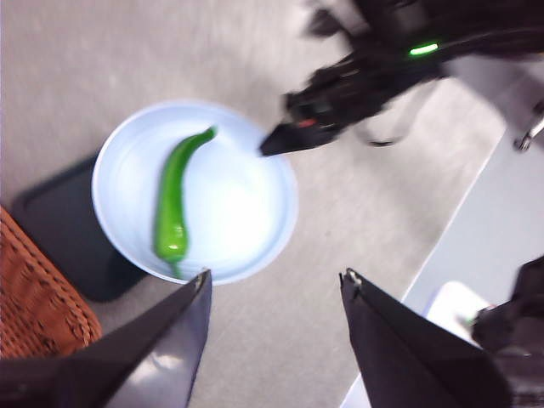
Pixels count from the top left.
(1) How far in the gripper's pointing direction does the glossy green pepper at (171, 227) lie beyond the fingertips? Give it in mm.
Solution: 255 millimetres in the pointing direction.
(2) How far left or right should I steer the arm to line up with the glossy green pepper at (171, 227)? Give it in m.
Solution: That's 0.112 metres to the left.
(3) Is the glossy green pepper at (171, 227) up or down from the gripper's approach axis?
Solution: Shift down.
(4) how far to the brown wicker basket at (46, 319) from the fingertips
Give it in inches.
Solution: Estimated at 12.6 inches.
